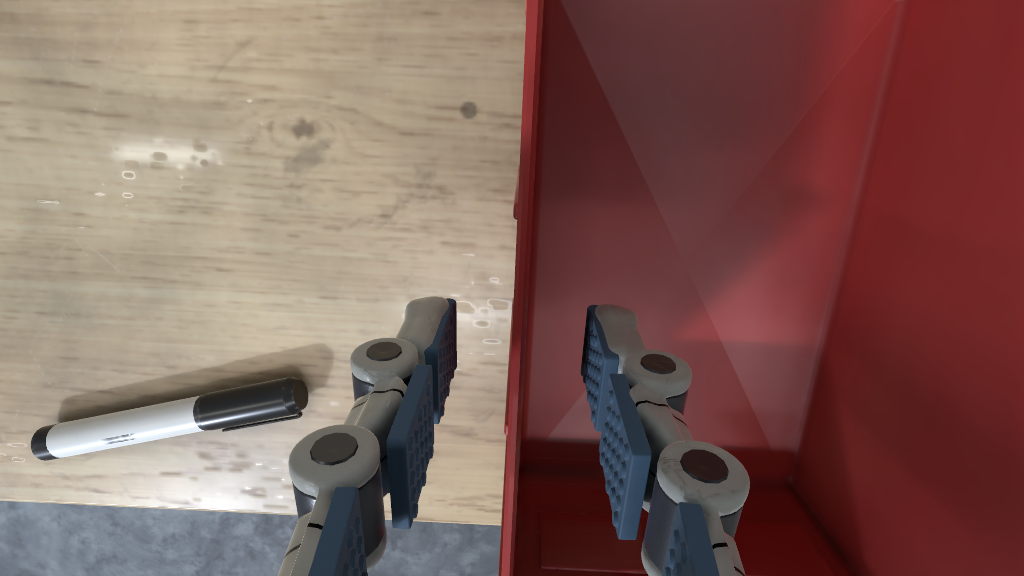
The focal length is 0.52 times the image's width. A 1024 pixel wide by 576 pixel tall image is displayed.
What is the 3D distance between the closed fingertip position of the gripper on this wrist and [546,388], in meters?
0.127

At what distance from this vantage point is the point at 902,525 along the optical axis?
19.8 centimetres

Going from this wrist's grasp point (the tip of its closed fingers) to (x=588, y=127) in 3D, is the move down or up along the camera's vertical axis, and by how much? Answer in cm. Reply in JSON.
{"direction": "up", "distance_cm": 8.8}

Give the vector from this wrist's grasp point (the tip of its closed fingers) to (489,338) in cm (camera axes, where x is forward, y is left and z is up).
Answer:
(12.0, 1.3, -0.3)

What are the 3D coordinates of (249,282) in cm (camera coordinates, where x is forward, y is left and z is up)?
(25.2, 12.2, 0.3)

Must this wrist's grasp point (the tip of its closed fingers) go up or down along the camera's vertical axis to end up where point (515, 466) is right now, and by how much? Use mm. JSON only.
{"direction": "down", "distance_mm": 23}

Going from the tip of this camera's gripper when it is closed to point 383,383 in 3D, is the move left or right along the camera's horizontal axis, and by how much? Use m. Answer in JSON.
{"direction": "left", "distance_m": 0.029}

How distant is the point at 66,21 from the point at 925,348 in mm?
352

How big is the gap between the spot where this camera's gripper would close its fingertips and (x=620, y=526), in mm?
46

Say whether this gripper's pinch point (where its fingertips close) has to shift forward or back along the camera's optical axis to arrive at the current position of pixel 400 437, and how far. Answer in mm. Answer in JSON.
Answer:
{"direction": "back", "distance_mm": 41}

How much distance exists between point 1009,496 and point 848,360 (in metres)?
0.081

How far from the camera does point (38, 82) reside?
0.745 feet

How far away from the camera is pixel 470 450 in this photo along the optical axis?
0.910 ft

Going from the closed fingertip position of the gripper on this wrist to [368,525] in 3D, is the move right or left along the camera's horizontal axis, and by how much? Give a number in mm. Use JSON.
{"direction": "left", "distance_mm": 27}

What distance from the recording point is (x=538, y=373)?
0.259 metres

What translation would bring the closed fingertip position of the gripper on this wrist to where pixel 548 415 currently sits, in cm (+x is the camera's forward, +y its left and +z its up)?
(12.7, -1.6, -4.1)

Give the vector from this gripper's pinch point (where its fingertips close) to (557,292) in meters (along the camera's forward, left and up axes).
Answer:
(0.108, -0.019, 0.019)

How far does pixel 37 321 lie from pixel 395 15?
8.85 inches

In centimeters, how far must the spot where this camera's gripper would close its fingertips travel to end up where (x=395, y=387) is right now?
3.8

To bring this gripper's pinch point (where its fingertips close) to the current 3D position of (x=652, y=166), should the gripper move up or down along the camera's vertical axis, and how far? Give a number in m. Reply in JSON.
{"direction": "up", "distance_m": 0.072}
